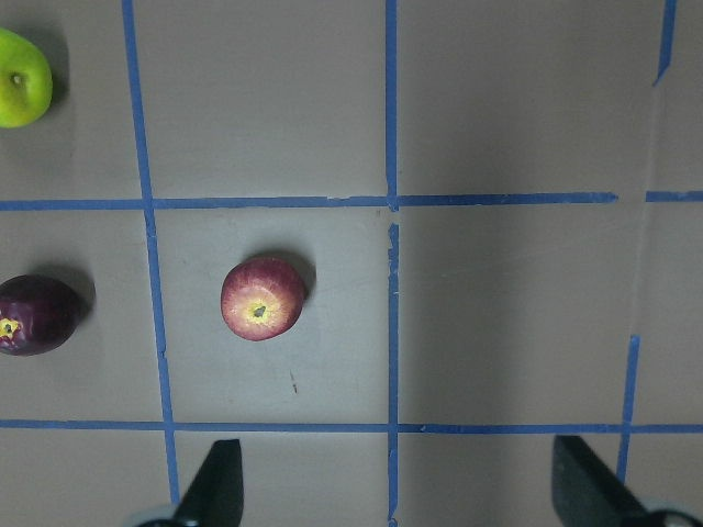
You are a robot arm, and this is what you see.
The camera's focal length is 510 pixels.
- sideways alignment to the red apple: 95 mm left.
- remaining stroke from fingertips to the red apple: 285 mm.
